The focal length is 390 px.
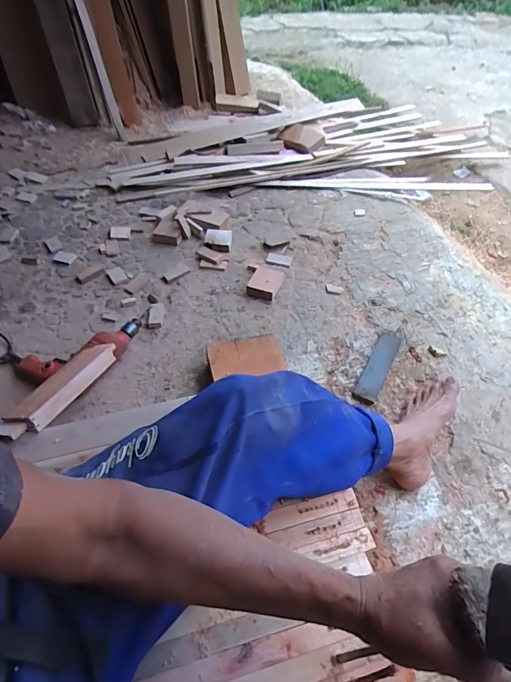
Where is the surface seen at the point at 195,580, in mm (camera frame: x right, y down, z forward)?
(-48, 192, 303)

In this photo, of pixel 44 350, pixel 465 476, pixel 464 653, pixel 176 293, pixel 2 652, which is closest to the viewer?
pixel 464 653

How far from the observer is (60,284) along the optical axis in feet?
3.44

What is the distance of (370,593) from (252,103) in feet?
5.58

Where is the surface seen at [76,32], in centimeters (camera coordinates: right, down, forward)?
(-57.5, -98.8, 133.9)

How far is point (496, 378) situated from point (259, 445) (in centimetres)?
67.3

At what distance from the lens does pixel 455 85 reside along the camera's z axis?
2269 mm

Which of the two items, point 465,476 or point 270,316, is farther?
point 270,316

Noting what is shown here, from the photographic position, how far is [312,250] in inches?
45.77

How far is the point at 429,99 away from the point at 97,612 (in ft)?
8.36

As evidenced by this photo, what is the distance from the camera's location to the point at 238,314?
97.8 cm

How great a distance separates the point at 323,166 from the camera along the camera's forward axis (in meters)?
1.39

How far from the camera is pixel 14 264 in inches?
42.77

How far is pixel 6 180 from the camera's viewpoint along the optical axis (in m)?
1.27

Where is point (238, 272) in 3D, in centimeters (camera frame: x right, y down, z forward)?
(-4.7, -18.6, 108.9)

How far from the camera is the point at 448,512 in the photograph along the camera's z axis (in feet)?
2.21

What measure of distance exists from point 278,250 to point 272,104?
0.76 m

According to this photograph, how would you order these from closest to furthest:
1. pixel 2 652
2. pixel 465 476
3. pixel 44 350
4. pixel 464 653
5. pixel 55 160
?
1. pixel 464 653
2. pixel 2 652
3. pixel 465 476
4. pixel 44 350
5. pixel 55 160

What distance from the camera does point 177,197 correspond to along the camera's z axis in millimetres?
1281

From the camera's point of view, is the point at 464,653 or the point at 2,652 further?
the point at 2,652

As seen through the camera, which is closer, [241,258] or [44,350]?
[44,350]

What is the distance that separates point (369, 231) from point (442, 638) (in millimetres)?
1091

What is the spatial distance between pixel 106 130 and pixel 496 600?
1711mm
